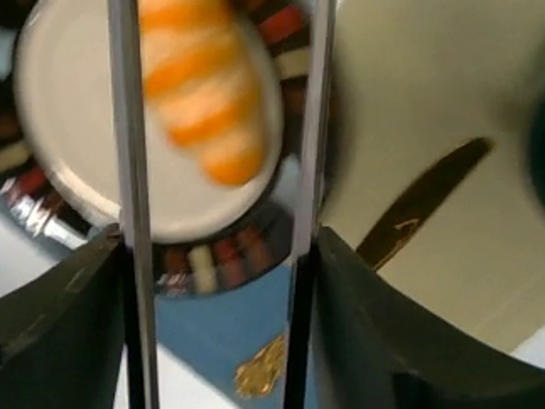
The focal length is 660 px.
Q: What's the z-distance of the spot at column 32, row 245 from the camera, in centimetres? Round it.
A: 44 cm
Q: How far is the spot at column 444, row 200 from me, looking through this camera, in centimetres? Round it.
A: 34 cm
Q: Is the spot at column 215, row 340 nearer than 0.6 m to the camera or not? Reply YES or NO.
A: YES
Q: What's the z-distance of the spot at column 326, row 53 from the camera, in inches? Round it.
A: 12 in
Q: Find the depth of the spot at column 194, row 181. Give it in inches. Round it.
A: 14 in
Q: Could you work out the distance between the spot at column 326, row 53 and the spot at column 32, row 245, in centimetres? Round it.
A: 25 cm
